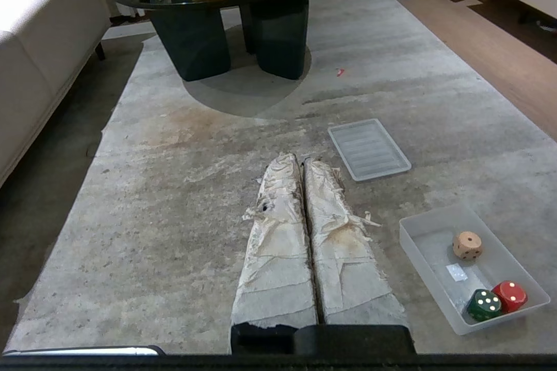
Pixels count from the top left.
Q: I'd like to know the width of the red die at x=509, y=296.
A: 5.3 cm
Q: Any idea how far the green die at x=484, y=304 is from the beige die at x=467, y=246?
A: 13.8 cm
